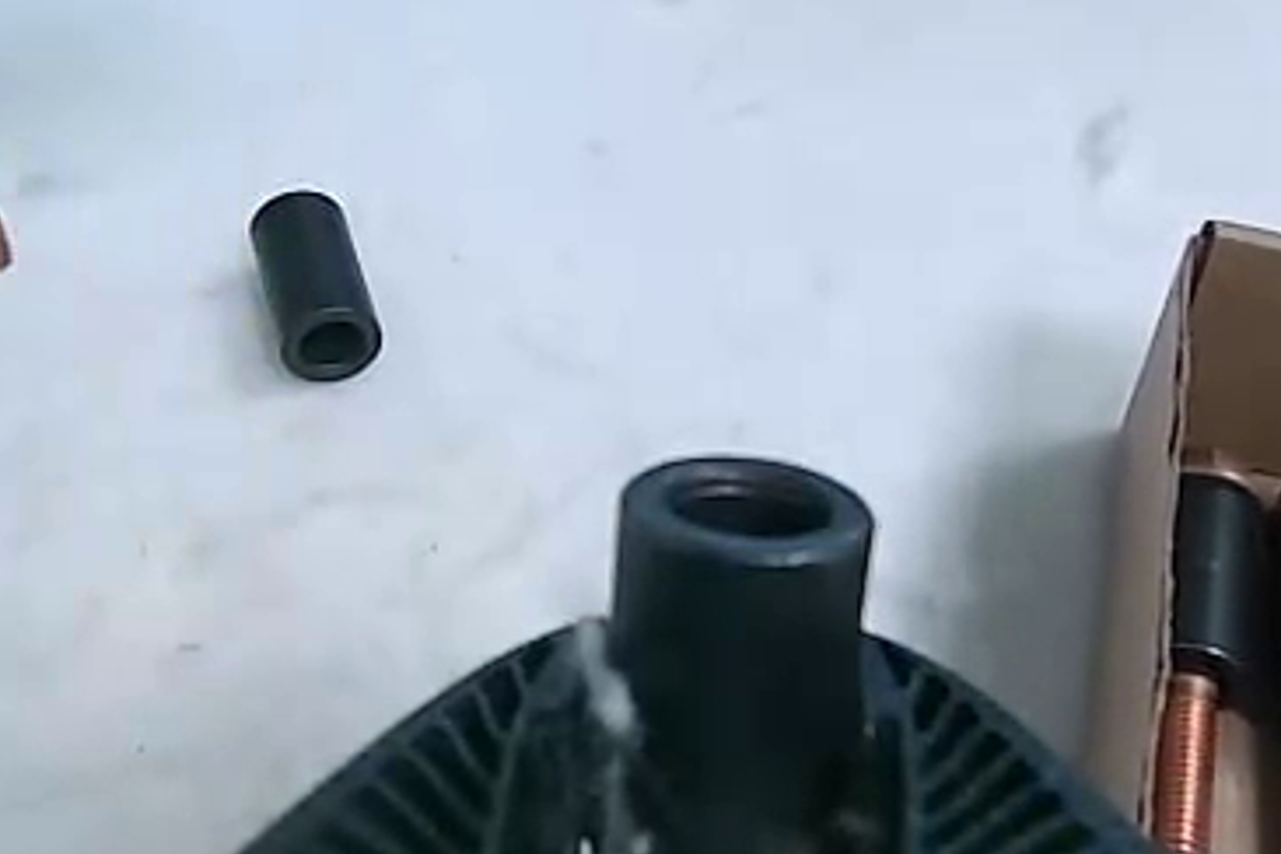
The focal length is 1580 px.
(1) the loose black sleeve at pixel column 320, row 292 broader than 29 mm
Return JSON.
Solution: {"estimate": false}
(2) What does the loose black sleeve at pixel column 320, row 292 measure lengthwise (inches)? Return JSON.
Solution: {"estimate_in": 1.4}
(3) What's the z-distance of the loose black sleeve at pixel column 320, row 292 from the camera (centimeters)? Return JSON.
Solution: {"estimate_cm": 27.1}
